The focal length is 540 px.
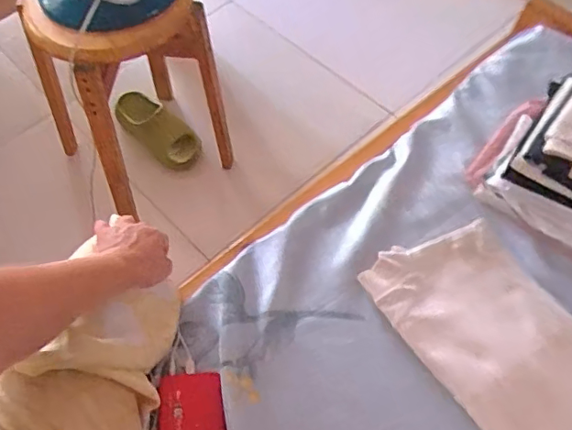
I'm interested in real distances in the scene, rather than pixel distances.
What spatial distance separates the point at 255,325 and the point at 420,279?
22.4 cm

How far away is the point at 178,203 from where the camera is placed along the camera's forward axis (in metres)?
1.823

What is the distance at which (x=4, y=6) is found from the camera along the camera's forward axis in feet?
3.679

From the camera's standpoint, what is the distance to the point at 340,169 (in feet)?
2.842

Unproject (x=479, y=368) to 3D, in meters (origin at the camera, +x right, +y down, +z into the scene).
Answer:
(0.231, 0.186, 0.659)

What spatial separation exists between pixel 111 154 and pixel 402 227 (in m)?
0.595

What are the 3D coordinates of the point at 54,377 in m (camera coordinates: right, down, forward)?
(-0.231, 0.162, 0.504)

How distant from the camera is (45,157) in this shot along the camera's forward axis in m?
1.347

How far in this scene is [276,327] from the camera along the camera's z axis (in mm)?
682

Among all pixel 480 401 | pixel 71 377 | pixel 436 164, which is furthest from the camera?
pixel 436 164

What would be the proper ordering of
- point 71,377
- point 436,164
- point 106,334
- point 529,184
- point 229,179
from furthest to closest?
1. point 229,179
2. point 436,164
3. point 529,184
4. point 106,334
5. point 71,377

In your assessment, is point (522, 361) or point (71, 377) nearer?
point (71, 377)

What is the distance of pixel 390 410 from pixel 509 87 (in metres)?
0.546

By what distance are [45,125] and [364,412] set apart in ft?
3.494

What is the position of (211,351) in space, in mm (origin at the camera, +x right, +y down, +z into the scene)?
(-97, 176, 669)

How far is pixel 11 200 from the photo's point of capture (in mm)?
1374

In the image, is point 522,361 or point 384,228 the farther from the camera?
point 384,228

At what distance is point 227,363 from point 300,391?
0.098 m

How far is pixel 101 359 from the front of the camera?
53.8 centimetres

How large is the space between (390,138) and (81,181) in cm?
88.2

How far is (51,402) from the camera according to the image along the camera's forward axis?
50.5cm

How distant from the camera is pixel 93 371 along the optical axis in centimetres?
53.1
